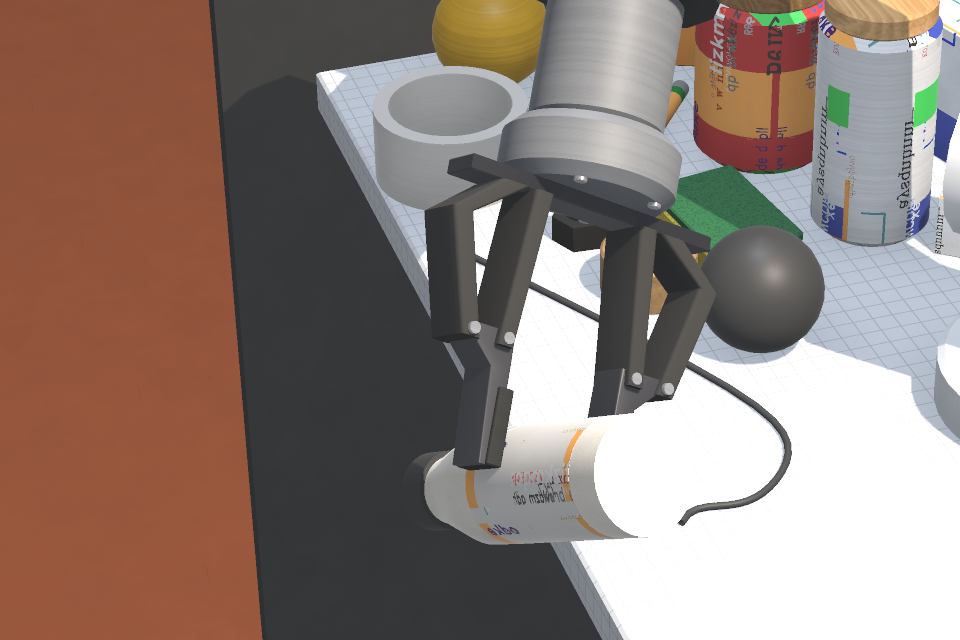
### Could you estimate how far the bottle at x=560, y=483 is from the camera?
Roughly 3 feet.

### Could you estimate how far the jar at x=875, y=119 is from the camera?
Roughly 6 feet.

### Could you estimate how far the ball at x=763, y=289 is from the camera?
Roughly 5 feet.

### Could you estimate how far the spot at x=650, y=529 is from the camera?
Roughly 3 feet.

### Could you estimate how far the spot at x=807, y=103 is from the camera?
Roughly 6 feet.

### Could you estimate how far the spot at x=145, y=167 is from the camera?
Roughly 11 feet.

